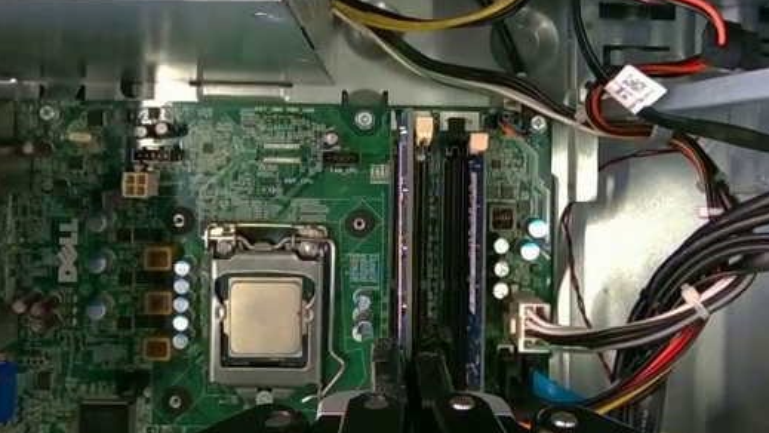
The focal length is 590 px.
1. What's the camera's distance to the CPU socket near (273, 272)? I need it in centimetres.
about 24.1 centimetres
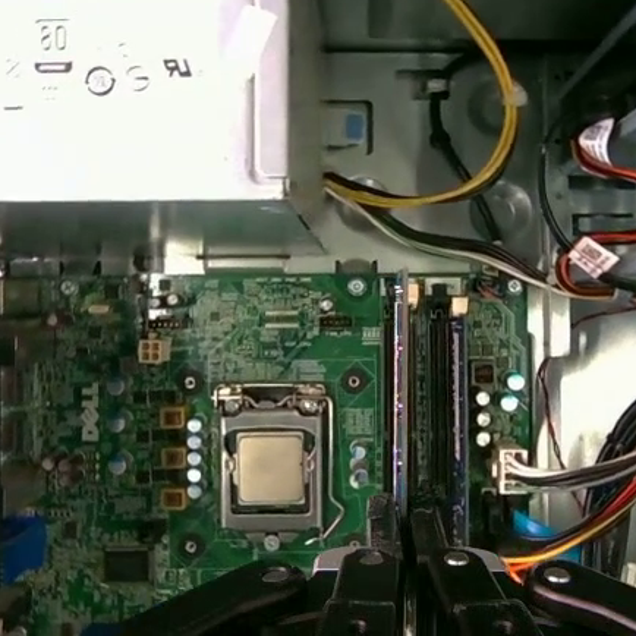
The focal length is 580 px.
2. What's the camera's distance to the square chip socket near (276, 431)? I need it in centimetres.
about 26.2 centimetres
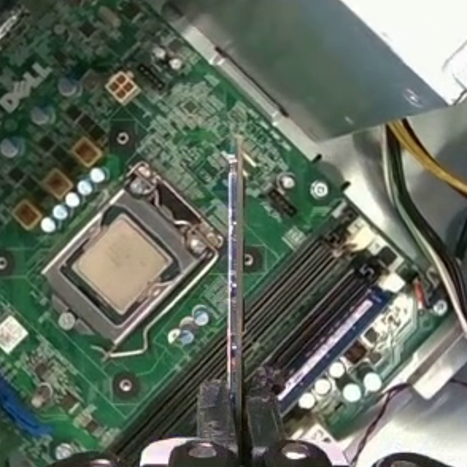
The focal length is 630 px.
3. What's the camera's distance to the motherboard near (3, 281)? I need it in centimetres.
about 27.3 centimetres
